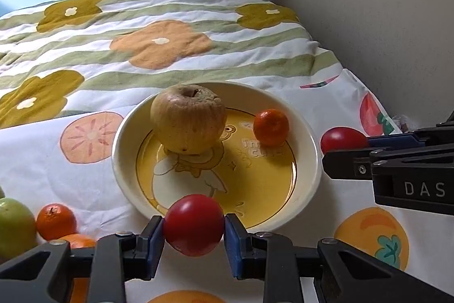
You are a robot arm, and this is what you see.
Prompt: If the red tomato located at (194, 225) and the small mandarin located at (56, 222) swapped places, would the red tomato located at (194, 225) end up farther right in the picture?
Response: no

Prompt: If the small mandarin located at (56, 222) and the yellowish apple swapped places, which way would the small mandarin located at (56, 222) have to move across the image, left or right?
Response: right

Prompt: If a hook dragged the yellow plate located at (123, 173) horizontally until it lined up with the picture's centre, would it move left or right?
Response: right

